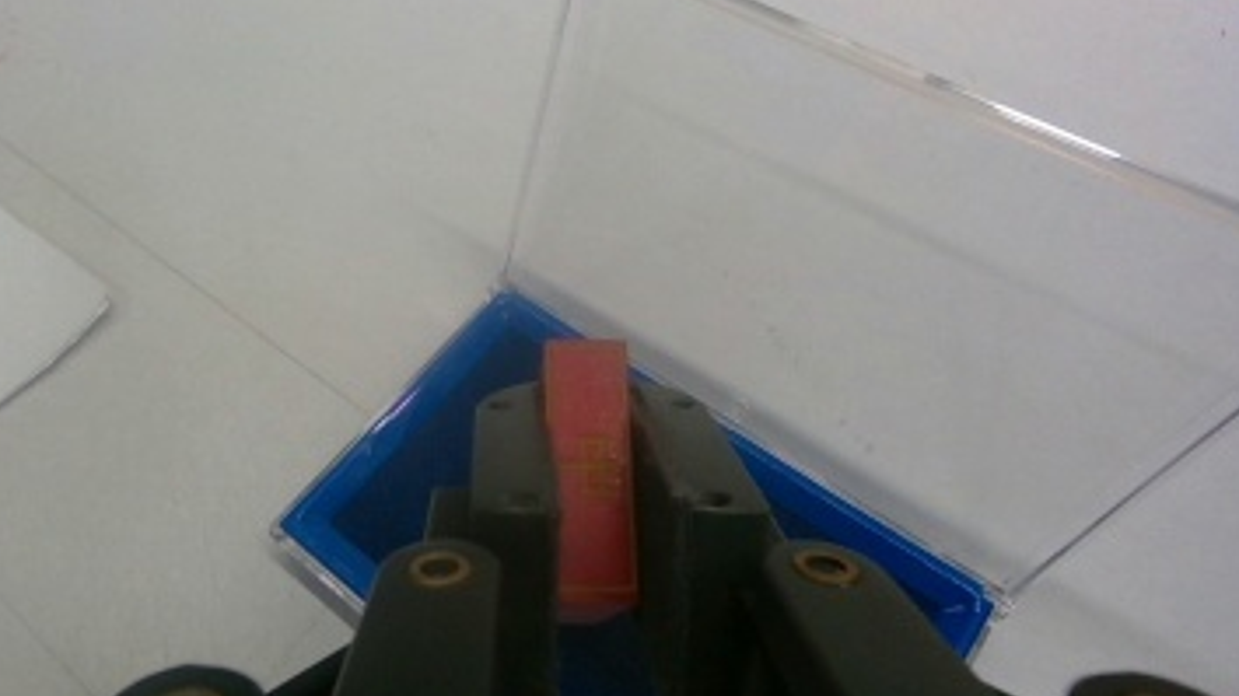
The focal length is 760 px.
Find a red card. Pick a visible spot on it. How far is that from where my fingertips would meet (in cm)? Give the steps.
Where the fingertips would meet: pixel (576, 449), depth ≈ 11.2 cm
Red card: pixel (589, 466), depth ≈ 9.4 cm
Forward = object depth − fingertip depth = 9.4 − 11.2 = -1.8 cm
Right of the fingertips ≈ 0.0 cm
Down from the fingertips ≈ 0.1 cm
Straight-line distance = √(forward² + right² + down²) = √((-1.8)² + 0.0² + 0.1²) = 1.8 cm
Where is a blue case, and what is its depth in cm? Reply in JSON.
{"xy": [390, 487], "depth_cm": 17.6}
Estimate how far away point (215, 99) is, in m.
0.26
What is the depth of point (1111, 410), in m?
0.19
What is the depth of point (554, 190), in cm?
23.5
